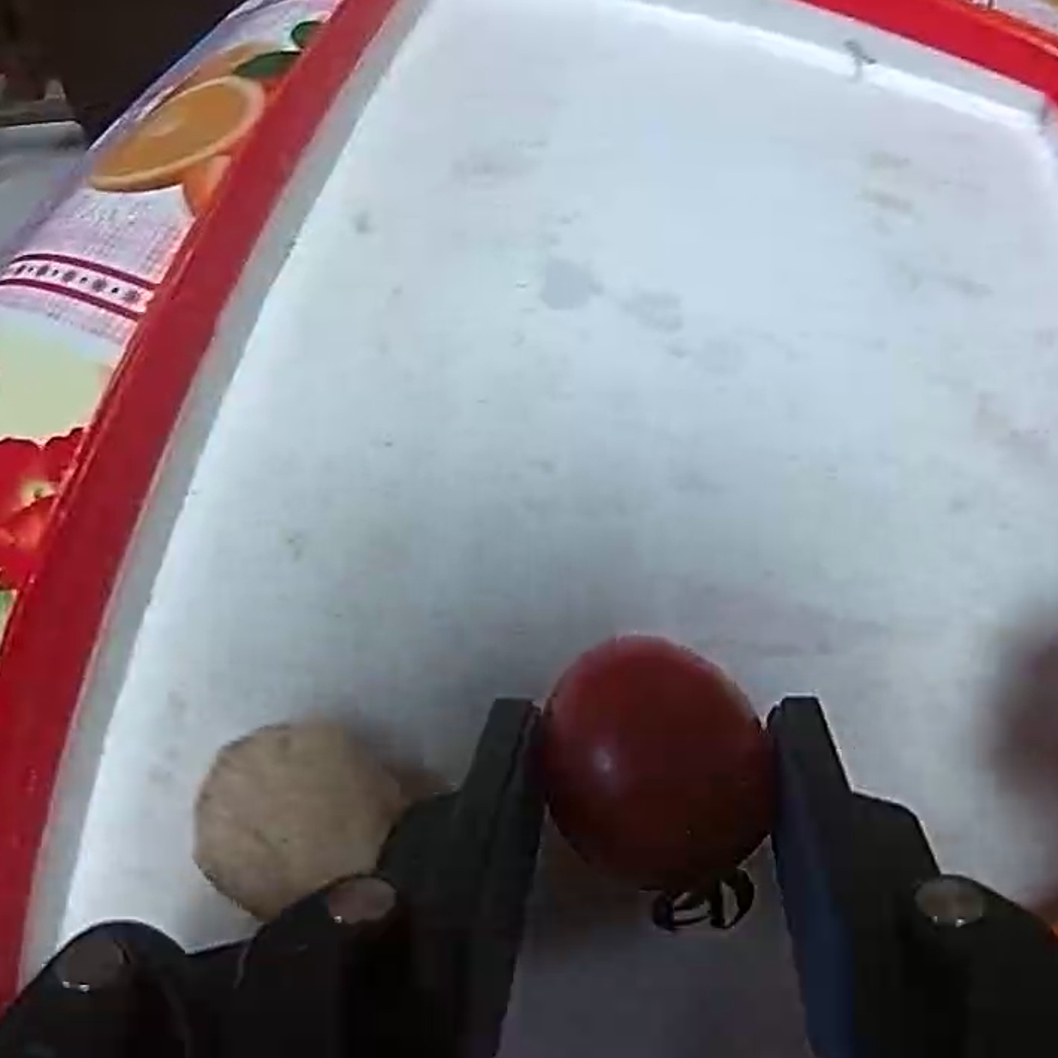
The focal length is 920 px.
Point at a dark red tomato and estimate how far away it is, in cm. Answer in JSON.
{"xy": [649, 755], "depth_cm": 10.3}
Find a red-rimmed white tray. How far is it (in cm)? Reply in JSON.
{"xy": [642, 270], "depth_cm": 18.9}
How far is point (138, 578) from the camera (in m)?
0.14
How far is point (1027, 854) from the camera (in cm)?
14.1
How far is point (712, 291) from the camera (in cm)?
19.0
